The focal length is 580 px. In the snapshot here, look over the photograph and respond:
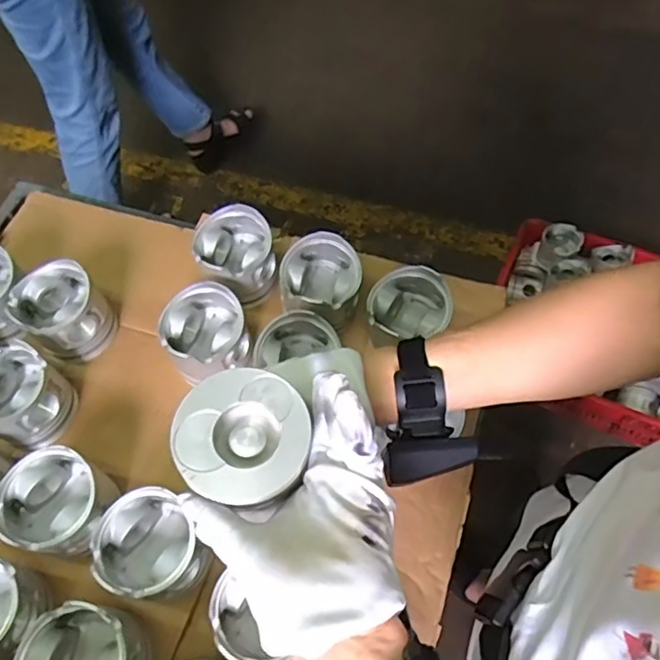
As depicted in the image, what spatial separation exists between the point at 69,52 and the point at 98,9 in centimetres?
22.2

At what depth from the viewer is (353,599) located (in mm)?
298

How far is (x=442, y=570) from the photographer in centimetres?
58.7

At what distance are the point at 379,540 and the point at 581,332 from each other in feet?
0.639

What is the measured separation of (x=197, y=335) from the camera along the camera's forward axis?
671 millimetres

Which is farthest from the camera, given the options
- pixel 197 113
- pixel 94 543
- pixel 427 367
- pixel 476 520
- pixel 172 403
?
pixel 197 113

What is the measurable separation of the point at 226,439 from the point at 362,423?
0.107 m

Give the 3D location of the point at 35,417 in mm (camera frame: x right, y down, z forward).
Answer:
(-313, 93, 618)

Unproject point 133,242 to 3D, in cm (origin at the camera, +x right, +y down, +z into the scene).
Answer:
(-26.7, -12.0, 79.1)

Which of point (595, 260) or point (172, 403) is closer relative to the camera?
point (172, 403)

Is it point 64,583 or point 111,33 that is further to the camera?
point 111,33

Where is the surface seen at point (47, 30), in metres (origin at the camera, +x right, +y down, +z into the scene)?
(-0.508, -0.539, 1.047)

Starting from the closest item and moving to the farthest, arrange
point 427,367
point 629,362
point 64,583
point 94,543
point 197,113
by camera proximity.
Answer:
point 629,362 < point 427,367 < point 94,543 < point 64,583 < point 197,113

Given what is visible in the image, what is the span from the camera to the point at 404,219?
5.294 ft

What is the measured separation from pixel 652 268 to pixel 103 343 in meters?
0.590

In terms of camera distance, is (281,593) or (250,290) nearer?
(281,593)

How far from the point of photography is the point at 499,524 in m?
1.116

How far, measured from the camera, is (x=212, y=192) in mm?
1725

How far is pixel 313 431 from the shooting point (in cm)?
39.3

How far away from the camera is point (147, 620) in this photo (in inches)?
21.92

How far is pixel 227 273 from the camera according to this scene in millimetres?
659

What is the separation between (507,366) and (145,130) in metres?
1.598

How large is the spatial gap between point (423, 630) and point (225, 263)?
1.519ft
